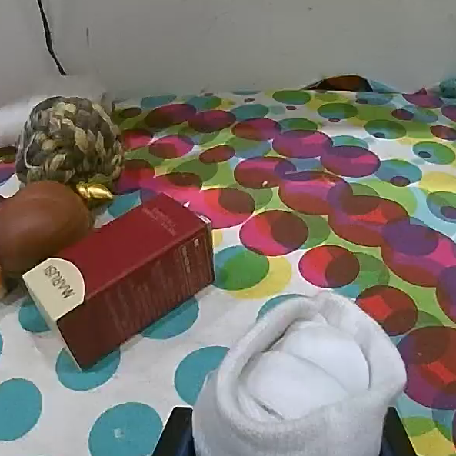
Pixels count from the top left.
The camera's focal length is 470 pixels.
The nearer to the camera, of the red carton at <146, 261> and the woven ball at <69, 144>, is the red carton.
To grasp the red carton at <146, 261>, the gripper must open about 3.7 cm.
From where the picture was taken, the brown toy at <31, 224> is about 15.0 cm away.
